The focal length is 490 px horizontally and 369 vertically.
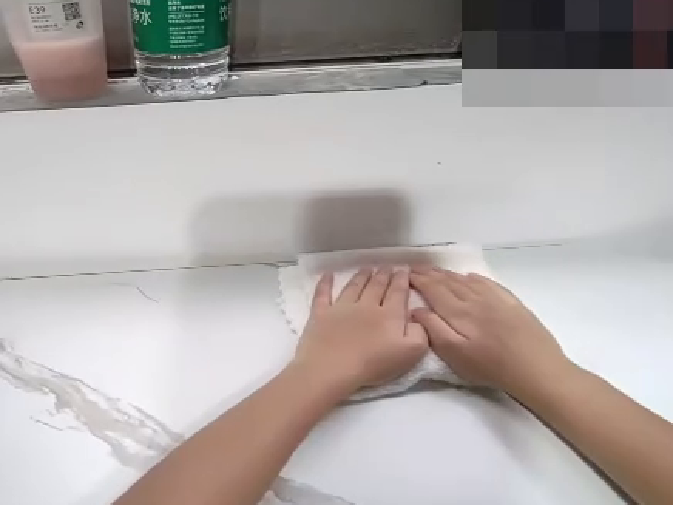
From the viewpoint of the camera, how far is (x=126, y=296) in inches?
16.17

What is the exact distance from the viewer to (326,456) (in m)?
0.305

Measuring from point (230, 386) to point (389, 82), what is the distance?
1.001ft

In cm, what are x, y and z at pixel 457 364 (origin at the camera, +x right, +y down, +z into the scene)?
(8.1, 10.4, 37.0)

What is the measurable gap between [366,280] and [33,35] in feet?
1.064

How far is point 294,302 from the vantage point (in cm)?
41.9

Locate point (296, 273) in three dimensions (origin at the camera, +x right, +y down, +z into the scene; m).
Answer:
(-0.034, 0.024, 0.441)

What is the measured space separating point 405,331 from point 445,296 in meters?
0.056

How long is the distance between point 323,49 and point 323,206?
0.546 ft

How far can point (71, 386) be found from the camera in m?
0.311

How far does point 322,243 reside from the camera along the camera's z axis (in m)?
0.491

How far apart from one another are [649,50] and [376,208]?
197 mm

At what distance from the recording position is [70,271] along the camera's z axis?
0.458 metres

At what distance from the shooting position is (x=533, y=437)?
0.354 m

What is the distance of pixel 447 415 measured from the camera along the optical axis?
1.171 ft

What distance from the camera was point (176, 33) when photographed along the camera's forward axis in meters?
0.323

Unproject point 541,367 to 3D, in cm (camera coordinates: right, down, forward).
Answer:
(12.3, 9.8, 34.9)
